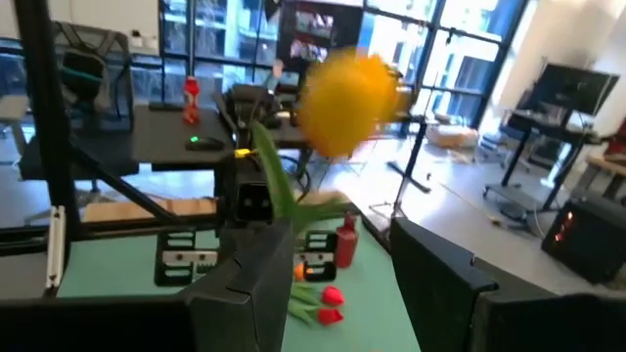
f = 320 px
which is nearer, pixel <465, 83> or pixel <511, 269>
pixel <511, 269>
For this photo, is pixel <590, 215> or pixel <451, 176> closer to the camera?
pixel <590, 215>
Calculate the distance from pixel <297, 315> to pixel <451, 176>. (Unit: feet) Just the number.
12.6
So which is further, pixel <582, 82> or pixel <340, 288>?
pixel <582, 82>
From where this photo was taken, how far away is pixel <297, 315>? (Unit: feet) Just the number.
2.0
how far is pixel <582, 82> from pixel <511, 269> in real life
(Unit: feet) Just the number.
5.9
